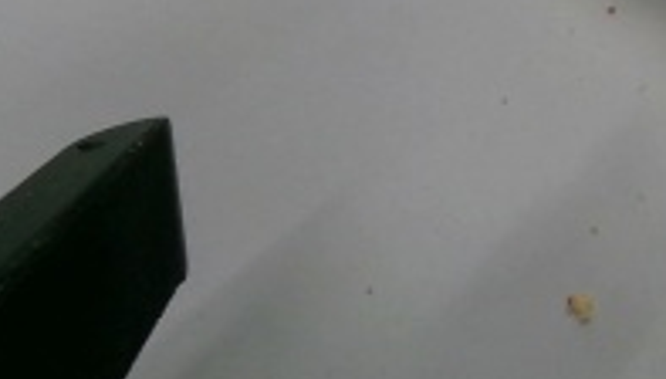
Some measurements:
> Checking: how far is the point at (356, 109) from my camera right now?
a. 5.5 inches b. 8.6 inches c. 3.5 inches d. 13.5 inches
a.
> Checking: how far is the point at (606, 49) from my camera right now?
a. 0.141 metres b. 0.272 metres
a.
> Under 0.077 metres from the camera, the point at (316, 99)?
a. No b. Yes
a.
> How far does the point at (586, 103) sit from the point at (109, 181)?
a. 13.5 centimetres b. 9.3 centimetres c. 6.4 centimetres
b.
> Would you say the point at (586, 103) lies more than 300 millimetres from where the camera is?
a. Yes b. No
b.
